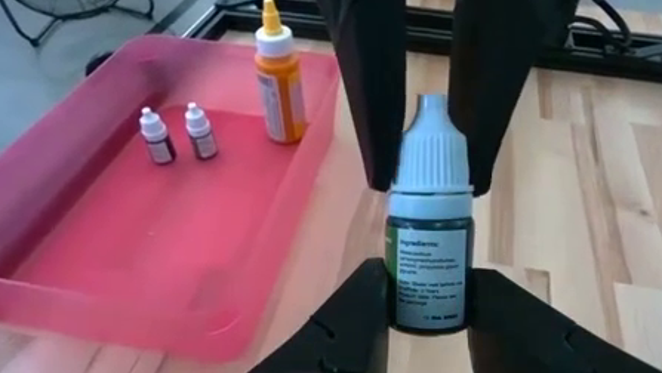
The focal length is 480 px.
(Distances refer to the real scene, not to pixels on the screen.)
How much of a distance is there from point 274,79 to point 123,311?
20.6 centimetres

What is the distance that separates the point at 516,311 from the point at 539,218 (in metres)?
0.31

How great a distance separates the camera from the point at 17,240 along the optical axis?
34.8cm

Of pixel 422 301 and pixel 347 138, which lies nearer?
pixel 422 301

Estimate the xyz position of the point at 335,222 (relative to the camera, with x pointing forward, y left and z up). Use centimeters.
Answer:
(36.2, -0.4, -2.7)

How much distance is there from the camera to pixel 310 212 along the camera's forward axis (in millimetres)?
372

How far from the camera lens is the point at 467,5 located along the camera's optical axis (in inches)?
4.47

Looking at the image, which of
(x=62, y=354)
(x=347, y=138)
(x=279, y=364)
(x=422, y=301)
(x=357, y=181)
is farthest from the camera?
(x=347, y=138)

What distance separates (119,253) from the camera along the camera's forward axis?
0.35m

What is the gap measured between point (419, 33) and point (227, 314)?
39.6 cm

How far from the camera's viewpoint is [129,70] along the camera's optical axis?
43.9 cm

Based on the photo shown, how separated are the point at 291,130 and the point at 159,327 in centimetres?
20.8

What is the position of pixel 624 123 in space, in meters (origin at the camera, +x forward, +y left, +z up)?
(0.433, -0.283, 0.061)

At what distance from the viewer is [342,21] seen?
0.09 meters

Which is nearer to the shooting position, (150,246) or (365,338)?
(365,338)

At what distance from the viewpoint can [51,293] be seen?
0.26m

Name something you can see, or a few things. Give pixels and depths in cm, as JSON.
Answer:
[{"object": "orange bottle", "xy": [276, 77], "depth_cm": 38.5}, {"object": "small dropper bottle", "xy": [428, 225], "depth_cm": 9.2}, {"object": "pink tray", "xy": [105, 210], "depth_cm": 38.3}]

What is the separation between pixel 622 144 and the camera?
411mm
